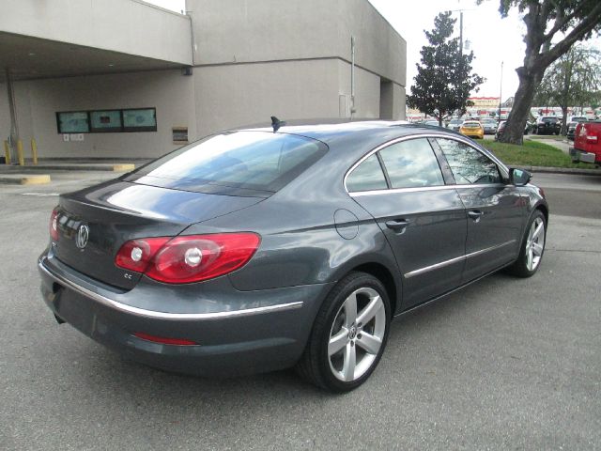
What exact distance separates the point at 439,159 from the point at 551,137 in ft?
145

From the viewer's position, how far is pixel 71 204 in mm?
2992

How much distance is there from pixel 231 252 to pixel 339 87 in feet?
57.1

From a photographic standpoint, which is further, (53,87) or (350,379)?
(53,87)

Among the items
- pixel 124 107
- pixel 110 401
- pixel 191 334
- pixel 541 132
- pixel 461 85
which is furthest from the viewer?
pixel 541 132

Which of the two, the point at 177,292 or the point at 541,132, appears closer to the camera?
the point at 177,292

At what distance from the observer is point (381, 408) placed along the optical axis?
2.80m

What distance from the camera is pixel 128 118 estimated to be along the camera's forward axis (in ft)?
72.2

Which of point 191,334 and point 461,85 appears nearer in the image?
point 191,334

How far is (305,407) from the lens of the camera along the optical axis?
9.21ft

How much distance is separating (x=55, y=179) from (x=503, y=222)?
13.2 meters

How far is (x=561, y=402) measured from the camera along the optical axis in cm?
285

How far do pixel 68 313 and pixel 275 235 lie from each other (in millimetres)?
1240

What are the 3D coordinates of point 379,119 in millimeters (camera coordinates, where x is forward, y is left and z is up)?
(3967, -603, 803)

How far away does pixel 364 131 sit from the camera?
3.42m

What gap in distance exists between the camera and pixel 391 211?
3.14 metres

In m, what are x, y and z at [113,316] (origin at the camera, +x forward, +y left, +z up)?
(2.49, 0.89, -0.43)

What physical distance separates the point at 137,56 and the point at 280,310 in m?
17.4

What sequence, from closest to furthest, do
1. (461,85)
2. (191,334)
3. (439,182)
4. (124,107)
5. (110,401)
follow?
(191,334) → (110,401) → (439,182) → (124,107) → (461,85)

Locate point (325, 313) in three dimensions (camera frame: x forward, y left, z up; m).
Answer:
(2.71, -0.13, -0.46)

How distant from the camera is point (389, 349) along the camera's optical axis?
137 inches

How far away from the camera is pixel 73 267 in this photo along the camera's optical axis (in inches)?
113

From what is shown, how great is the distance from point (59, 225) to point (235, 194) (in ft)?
3.73
